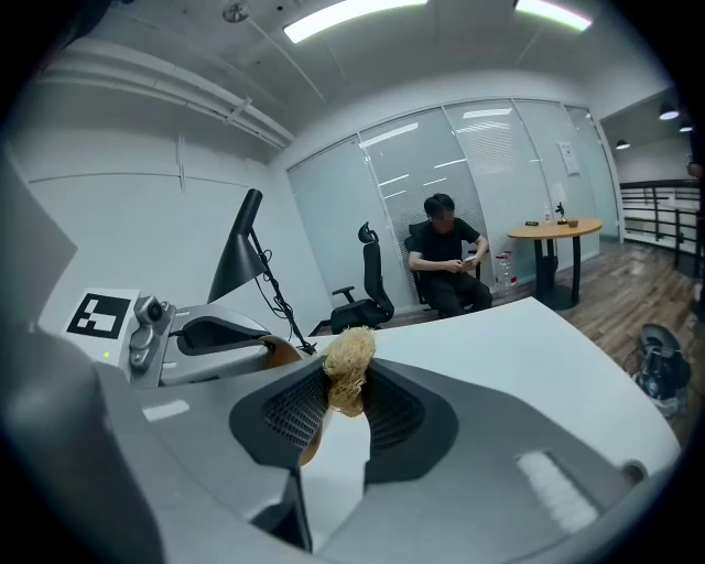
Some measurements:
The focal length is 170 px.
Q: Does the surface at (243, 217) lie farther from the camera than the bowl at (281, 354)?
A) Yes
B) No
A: A)
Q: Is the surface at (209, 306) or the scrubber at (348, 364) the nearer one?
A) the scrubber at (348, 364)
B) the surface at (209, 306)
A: A)
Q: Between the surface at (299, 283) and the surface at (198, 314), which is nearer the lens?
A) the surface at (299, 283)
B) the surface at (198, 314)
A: B)
